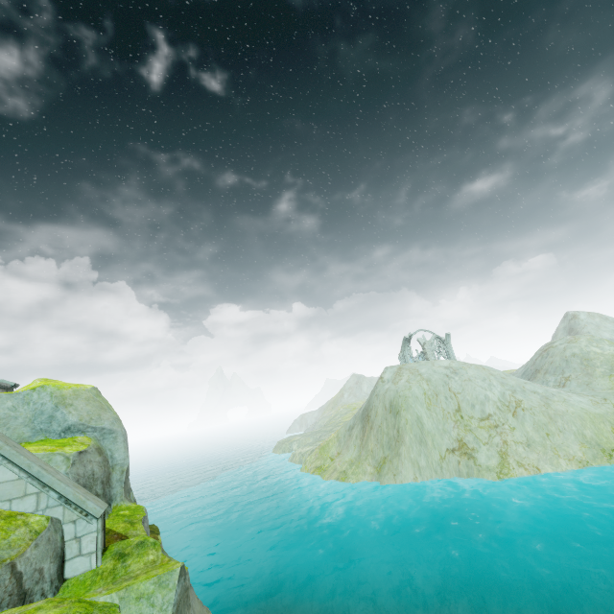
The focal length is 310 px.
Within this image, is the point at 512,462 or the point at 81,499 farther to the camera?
the point at 512,462

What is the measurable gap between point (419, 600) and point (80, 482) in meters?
17.7

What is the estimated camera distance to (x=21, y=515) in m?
6.57

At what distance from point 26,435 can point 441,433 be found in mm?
24653

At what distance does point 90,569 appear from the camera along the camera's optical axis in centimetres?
702

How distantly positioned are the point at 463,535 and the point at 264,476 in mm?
34939

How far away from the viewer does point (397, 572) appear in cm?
1736

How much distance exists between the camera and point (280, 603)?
62.1 ft

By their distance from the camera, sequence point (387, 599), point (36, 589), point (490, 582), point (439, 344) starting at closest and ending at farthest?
point (36, 589) < point (490, 582) < point (387, 599) < point (439, 344)

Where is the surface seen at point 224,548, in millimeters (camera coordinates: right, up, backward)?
(-6454, -18764, -23875)

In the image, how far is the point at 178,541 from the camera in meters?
27.1

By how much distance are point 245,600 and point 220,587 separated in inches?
71.1

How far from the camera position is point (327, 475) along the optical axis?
28.8 metres

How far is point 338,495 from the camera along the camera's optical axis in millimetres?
25047

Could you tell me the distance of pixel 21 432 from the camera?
994 centimetres

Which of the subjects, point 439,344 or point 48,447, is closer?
point 48,447

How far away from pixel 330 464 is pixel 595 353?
25959 millimetres

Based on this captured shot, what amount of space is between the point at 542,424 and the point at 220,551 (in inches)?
1004

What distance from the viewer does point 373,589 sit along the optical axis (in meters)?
17.2

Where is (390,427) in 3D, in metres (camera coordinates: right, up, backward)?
(7.14, -10.25, -26.12)

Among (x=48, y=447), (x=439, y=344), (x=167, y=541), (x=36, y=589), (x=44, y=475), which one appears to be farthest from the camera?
(x=439, y=344)

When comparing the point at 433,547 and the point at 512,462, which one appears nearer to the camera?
the point at 433,547

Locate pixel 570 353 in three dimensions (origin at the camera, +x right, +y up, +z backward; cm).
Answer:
(2397, -423, -2794)
